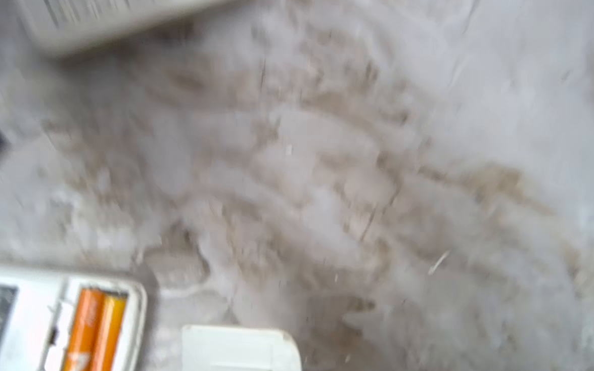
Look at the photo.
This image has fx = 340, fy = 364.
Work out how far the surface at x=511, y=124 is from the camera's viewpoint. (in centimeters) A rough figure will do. 24 cm
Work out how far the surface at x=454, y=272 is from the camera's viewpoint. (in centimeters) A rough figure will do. 20 cm
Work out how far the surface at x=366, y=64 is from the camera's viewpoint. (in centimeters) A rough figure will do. 24 cm
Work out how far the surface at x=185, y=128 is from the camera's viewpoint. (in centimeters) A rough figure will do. 20 cm
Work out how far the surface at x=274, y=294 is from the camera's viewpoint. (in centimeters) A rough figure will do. 18 cm
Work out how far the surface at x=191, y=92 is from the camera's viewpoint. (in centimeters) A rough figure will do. 21 cm
